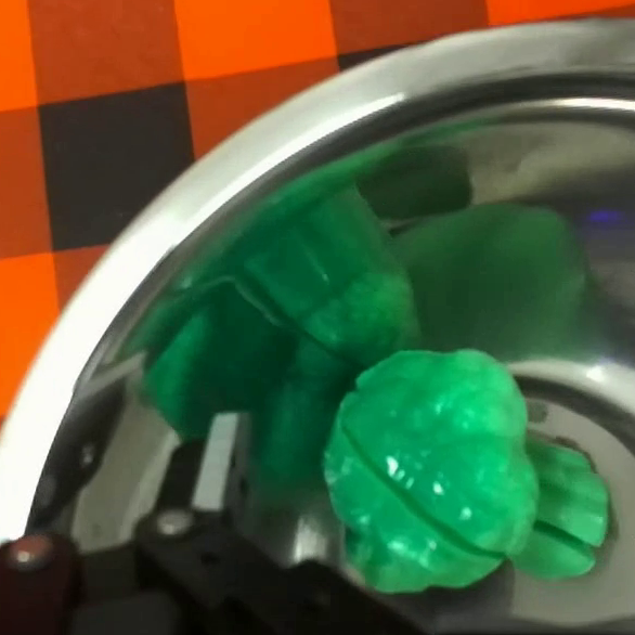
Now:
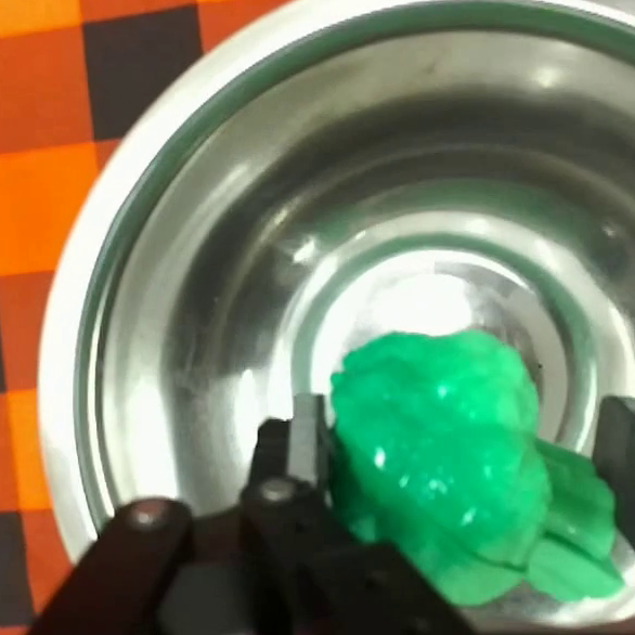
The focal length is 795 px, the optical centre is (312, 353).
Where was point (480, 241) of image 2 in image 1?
[559, 379]
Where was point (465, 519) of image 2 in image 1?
moved
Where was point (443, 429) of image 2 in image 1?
moved
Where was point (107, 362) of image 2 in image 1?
hidden
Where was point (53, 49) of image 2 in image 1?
[1, 137]
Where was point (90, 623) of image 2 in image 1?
on the gripper
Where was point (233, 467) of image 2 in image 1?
out of view
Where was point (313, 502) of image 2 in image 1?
on the gripper
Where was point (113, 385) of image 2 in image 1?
hidden
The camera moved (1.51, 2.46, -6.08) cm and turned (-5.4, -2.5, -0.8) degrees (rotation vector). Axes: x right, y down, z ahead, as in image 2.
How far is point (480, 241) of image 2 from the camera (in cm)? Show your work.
Same point in image 1: (559, 379)
Lens distortion: small
Without the rotation = (559, 379) rotated by (5.4, 2.5, 0.8) degrees = (598, 308)
Parallax in x = 598 - 480 = 118 px
Pixels from centre = 598 - 312 = 286 px
Depth = (focal length * move right - pixels from centre * move ahead) / parallax = (795 * 1.51 - 286 * (-6.08)) / 118 = (1200.45 - (-1738.88)) / 118 = 2939.33 / 118 = 24.9 cm
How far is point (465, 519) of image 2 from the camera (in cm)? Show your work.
Same point in image 1: it moved, so can't triangulate
Estimated depth: about 12.8 cm
